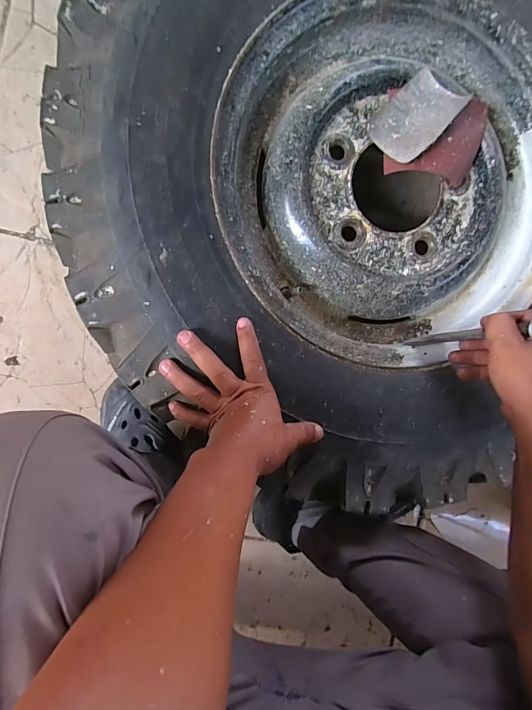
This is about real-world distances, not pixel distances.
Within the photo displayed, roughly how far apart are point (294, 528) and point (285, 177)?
464 mm

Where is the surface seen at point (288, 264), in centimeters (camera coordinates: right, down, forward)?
(2.9, -11.4, 45.6)

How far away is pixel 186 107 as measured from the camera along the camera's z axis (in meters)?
0.37

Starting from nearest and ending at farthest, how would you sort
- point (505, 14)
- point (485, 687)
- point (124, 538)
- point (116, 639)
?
1. point (116, 639)
2. point (124, 538)
3. point (485, 687)
4. point (505, 14)

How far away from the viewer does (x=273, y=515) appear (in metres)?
0.55

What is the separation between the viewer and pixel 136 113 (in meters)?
0.35

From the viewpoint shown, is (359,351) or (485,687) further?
(359,351)

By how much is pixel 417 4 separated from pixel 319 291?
35.2 centimetres

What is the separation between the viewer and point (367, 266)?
0.45m

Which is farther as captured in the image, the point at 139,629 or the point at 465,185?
the point at 465,185

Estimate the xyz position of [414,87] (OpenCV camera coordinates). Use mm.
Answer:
(173, -313, 425)

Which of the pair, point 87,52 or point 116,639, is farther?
point 87,52

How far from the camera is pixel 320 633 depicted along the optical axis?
2.075ft

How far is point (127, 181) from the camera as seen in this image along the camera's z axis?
34.9 cm

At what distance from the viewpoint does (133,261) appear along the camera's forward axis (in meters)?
0.36

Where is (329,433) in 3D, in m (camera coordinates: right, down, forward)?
(0.069, 0.085, 0.393)

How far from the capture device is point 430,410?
0.42 meters

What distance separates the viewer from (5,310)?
0.54m

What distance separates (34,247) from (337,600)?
2.495ft

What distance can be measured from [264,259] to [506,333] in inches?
10.65

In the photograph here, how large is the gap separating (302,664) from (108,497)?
0.29 meters

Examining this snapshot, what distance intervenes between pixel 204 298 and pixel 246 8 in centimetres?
30.4

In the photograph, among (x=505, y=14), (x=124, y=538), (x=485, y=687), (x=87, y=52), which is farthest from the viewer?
(x=505, y=14)
